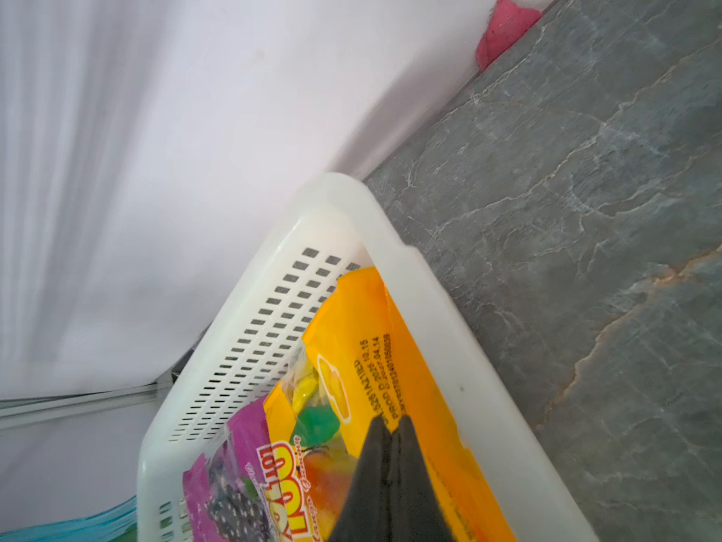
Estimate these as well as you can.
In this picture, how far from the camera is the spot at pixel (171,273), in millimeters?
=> 334 mm
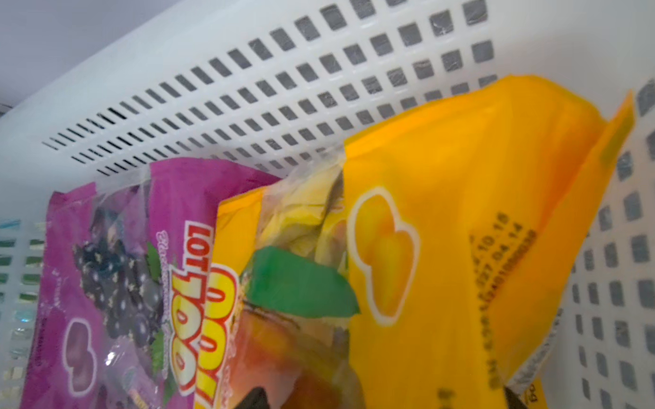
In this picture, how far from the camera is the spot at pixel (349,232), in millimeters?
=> 92 mm
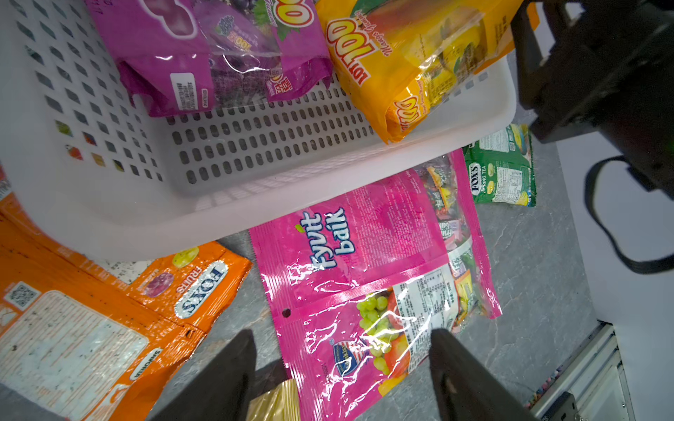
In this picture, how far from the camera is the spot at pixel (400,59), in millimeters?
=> 160 mm
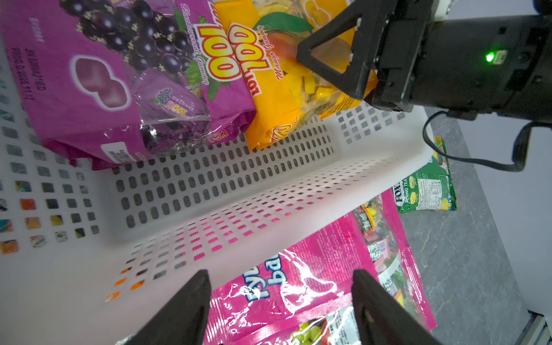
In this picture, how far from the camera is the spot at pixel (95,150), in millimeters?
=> 128 mm
